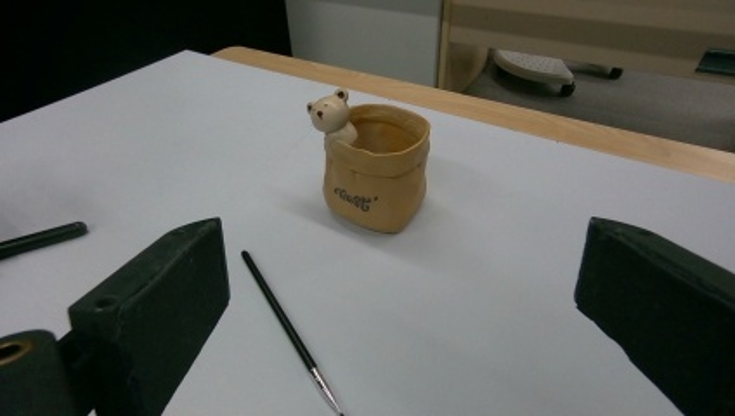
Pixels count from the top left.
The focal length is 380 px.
Operator: Let's figure out how wide the tan sack-shaped holder is.
Robot: approximately 72 millimetres
Operator: What's the range from the camera to the tan sack-shaped holder?
Robot: approximately 256 millimetres
